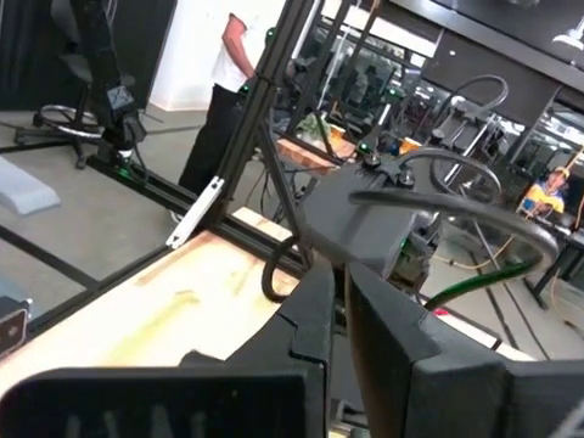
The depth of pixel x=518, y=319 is 3309 mm.
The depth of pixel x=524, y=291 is 4079 mm.
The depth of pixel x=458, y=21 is 3677 mm.
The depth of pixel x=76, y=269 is 1752 mm.
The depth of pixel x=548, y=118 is 3857 mm.
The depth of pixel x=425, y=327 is 69 mm.
